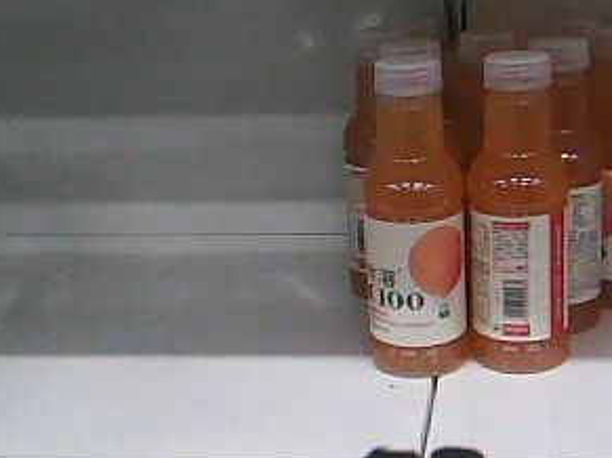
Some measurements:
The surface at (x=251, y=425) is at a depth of 61.7 cm.
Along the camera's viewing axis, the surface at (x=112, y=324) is 78.0 cm out.
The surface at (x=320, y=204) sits 88.4 cm from the camera.
